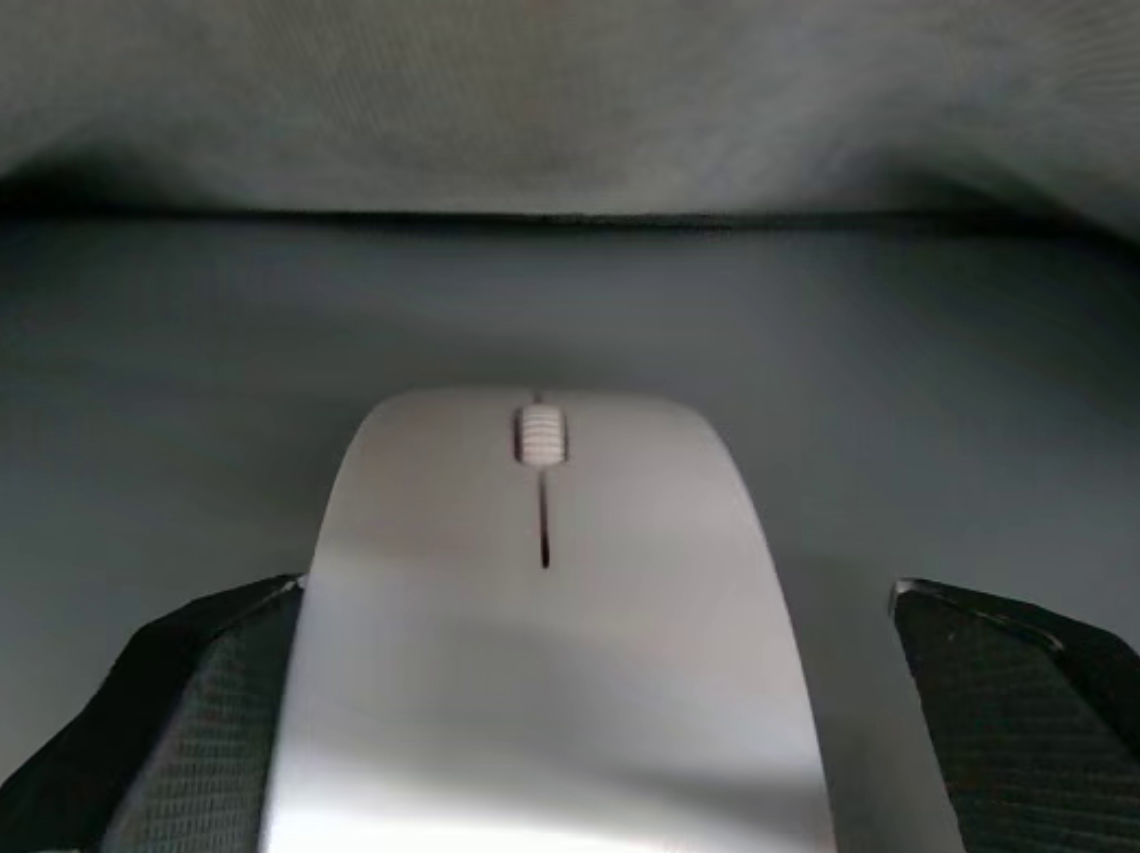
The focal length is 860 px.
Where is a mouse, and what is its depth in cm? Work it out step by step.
Location: (550, 791)
Edges: (284, 715), (811, 713)
Apparent size = √((811 - 284)² + (715 - 713)²) = 527 px
Actual size ≈ 5.0 cm
Distance = focal length × actual size / apparent size = 860 × 5.0 / 527 = 8.2 cm
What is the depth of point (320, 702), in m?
0.082
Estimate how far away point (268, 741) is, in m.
0.086
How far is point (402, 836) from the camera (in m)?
0.073
